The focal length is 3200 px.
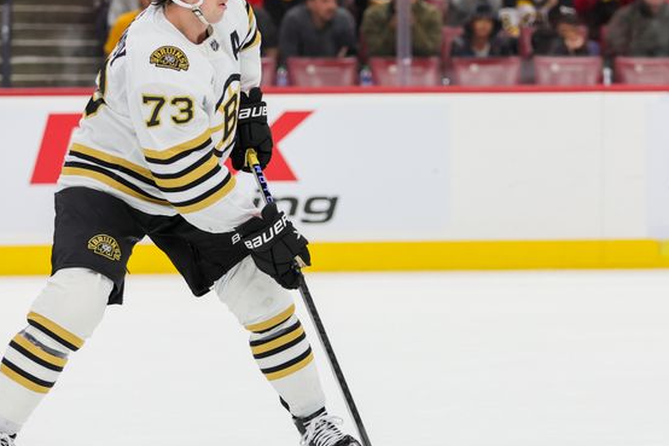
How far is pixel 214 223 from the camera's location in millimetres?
6603

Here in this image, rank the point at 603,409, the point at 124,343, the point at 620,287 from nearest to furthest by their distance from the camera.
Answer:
the point at 603,409, the point at 124,343, the point at 620,287

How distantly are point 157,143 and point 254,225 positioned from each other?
0.29 metres

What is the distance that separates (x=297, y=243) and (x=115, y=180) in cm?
51

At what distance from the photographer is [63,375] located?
947cm

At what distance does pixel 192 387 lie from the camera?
918 cm

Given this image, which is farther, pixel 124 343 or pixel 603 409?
pixel 124 343

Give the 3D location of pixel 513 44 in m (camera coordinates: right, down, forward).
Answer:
(0.83, -0.82, 14.78)

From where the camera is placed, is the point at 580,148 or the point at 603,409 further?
the point at 580,148

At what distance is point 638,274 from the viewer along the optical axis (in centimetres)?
1413

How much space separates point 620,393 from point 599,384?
0.26 meters

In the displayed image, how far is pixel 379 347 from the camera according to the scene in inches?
413

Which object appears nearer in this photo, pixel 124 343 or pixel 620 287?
pixel 124 343

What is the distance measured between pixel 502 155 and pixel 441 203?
36 cm

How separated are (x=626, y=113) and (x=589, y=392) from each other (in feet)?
18.7

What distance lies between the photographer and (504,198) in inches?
570

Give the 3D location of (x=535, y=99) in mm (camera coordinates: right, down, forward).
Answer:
(915, -561, 14591)

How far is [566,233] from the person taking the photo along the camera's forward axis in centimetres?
1450

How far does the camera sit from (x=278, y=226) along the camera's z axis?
659 centimetres

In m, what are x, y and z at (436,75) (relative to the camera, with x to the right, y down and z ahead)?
(0.47, -0.67, 14.61)

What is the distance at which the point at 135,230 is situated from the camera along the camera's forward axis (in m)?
6.98

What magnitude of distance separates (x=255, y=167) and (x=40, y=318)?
849 mm

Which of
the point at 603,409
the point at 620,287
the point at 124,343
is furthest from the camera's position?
the point at 620,287
